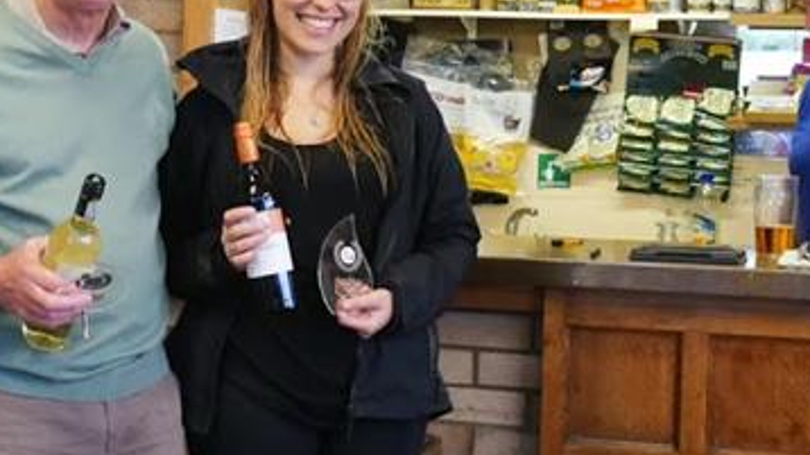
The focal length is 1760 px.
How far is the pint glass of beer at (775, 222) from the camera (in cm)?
349.6
